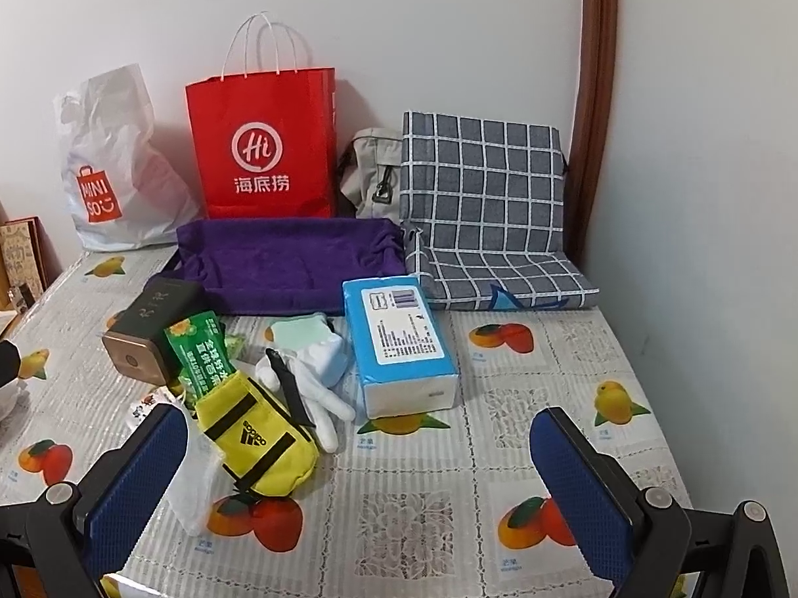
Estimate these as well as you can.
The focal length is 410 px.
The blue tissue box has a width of 3.4 in.
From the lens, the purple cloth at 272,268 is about 23.5 in away.
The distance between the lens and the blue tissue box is 14.1 in.
